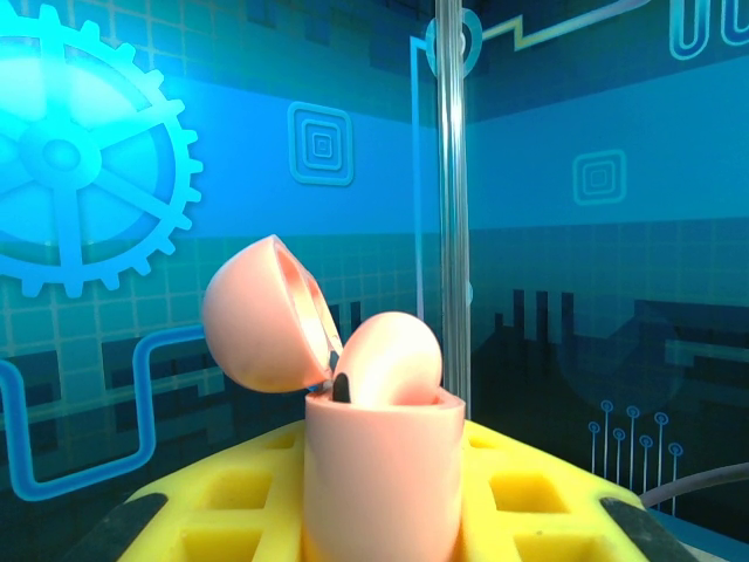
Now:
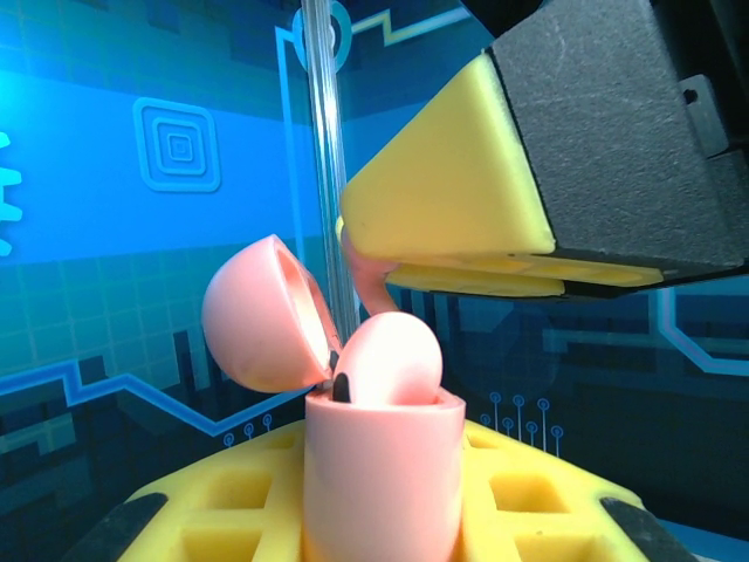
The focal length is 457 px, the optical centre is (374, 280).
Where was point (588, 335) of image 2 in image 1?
[719, 349]
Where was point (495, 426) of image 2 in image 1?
[602, 436]
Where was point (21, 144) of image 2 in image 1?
[203, 139]
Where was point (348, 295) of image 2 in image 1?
[460, 292]
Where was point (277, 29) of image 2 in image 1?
[412, 38]
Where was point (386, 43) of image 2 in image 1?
[516, 49]
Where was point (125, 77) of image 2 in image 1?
[284, 84]
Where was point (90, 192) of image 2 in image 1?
[250, 181]
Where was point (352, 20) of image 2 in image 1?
[484, 27]
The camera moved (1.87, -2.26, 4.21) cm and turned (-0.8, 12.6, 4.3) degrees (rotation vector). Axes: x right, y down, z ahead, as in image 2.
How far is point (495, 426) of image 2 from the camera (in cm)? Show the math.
Match in image 1: (602, 436)
Lens distortion: small
Corrected for the turn = (602, 436) rotated by (0.8, -12.6, -4.3) degrees = (496, 404)
Shift in y = 404 - 426 = -22 px
Pixels from centre = 404 - 280 = 124 px
Depth = (focal length × move down - pixels from centre × move ahead) / shift = (457 × (-2.26) - 124 × 4.21) / (-22) = (-1032.82 - 522.04) / (-22) = -1554.86 / (-22) = 70.7 cm
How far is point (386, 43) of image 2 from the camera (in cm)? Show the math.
Match in image 1: (516, 49)
Lens distortion: small
Corrected for the turn = (516, 49) rotated by (0.8, -12.6, -4.3) degrees = (395, 44)
Shift in x = 395 - 386 = 9 px, too small to triangulate
Estimated depth ≈ 73.0 cm
